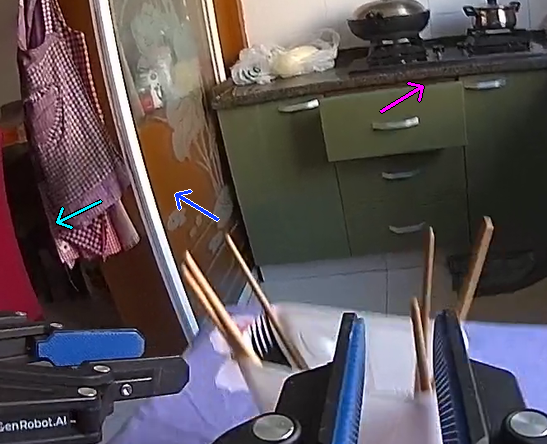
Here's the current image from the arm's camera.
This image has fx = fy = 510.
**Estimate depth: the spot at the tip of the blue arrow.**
1.55 metres.

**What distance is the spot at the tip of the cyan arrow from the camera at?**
1.42 metres.

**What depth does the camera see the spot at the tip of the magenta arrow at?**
1.53 metres.

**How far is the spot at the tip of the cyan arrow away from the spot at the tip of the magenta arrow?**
1.20 metres.

